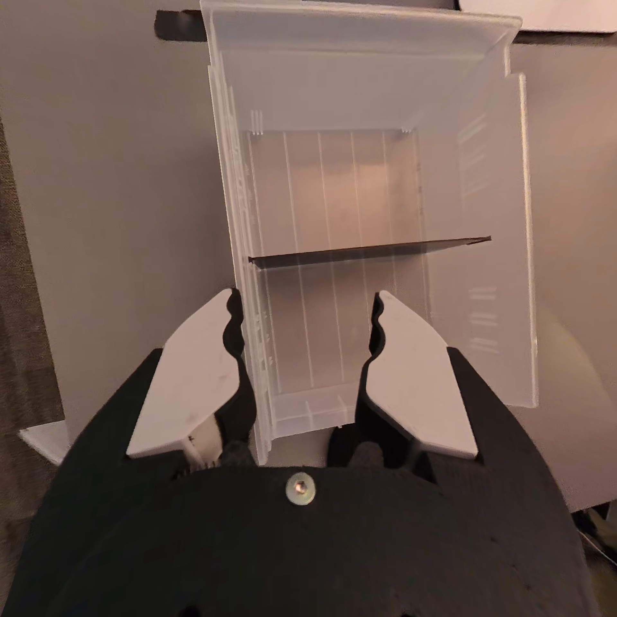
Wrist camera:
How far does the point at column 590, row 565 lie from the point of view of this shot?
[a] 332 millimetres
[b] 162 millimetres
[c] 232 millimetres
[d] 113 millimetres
a
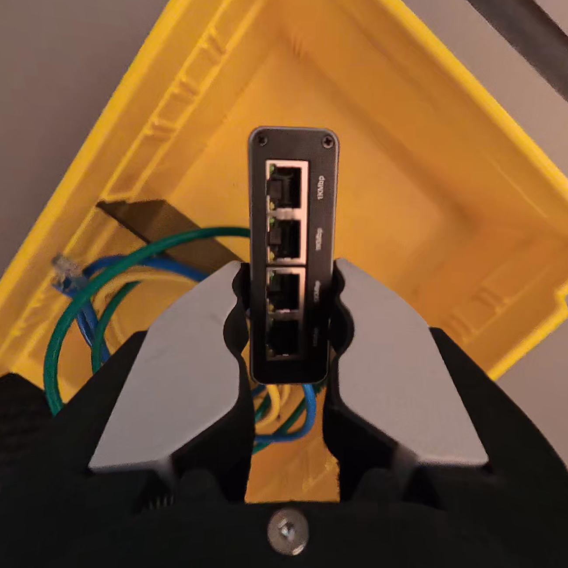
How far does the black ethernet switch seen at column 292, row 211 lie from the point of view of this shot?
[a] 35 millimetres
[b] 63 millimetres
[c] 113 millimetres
c
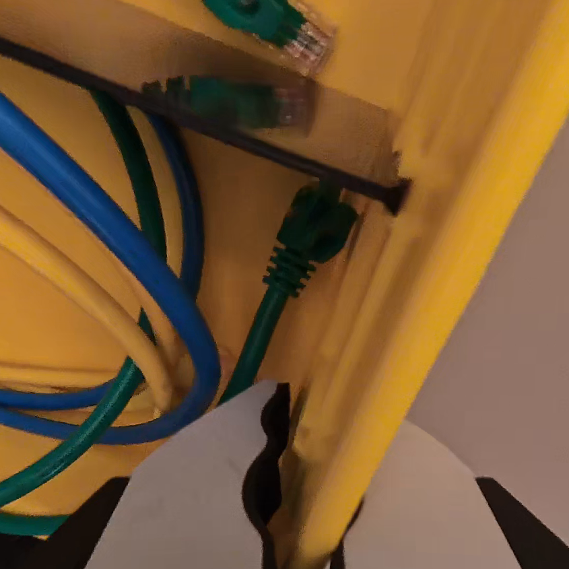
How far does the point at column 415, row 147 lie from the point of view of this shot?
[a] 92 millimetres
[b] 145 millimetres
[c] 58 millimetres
a
